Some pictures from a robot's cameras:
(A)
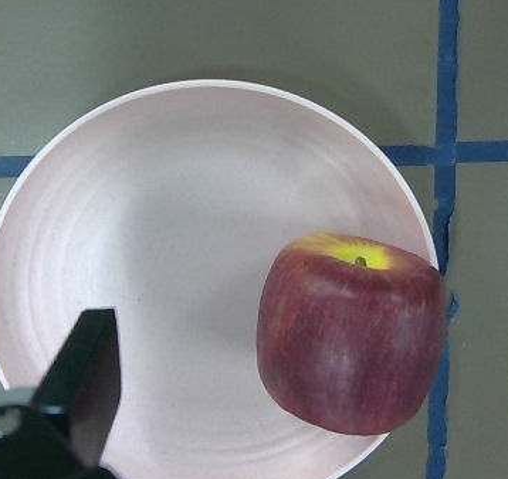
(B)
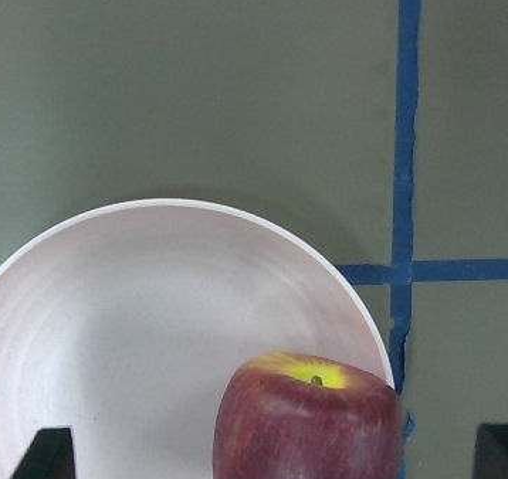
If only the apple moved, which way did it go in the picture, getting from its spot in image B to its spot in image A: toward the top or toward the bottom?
toward the top
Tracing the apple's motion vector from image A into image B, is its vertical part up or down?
down
